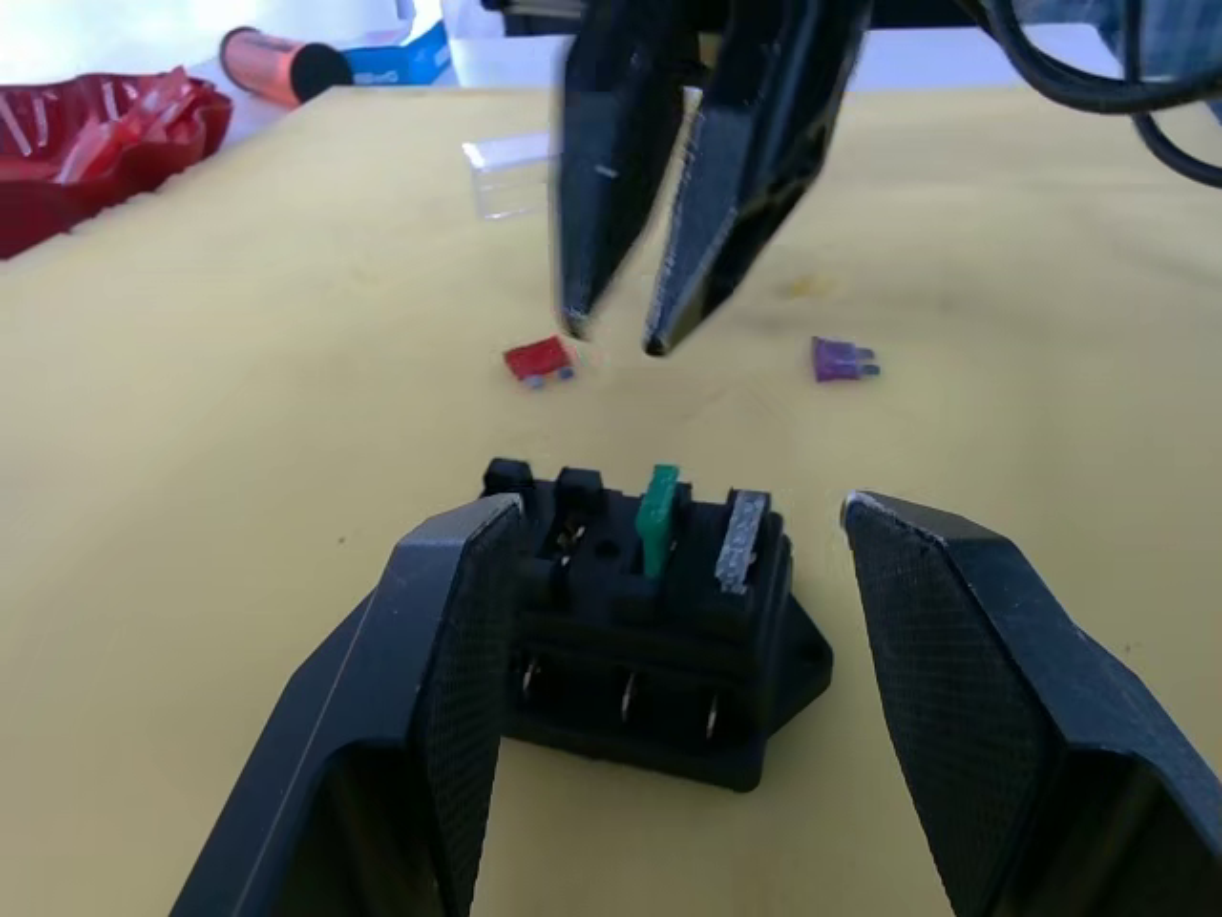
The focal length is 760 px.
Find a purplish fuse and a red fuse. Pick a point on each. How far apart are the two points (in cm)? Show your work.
Purplish fuse: at (839, 358), depth ≈ 22.8 cm
Red fuse: at (539, 358), depth ≈ 23.8 cm
Difference in the image plane ≈ 9.2 cm
Depth difference = 23.8 - 22.8 = 1.0 cm
Total distance = sqrt(difference in the image plane^2 + depth difference^2) = sqrt(9.2^2 + 1.0^2) = 9.3 cm
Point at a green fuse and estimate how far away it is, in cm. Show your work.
Position in the image: (659, 522)
Opposite edges: (646, 575), (662, 465)
Size in pixels = sqrt((662 - 646)^2 + (575 - 465)^2) = 111 px
Physical size ≈ 2.0 cm
Distance from the camera = focal length * physical size / size in pixels = 760 * 2.0 / 111 = 13.7 cm
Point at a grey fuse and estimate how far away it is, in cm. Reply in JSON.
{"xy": [743, 543], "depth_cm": 12.9}
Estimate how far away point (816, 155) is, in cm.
11.1
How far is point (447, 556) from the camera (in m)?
0.073
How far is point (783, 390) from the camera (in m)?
0.221
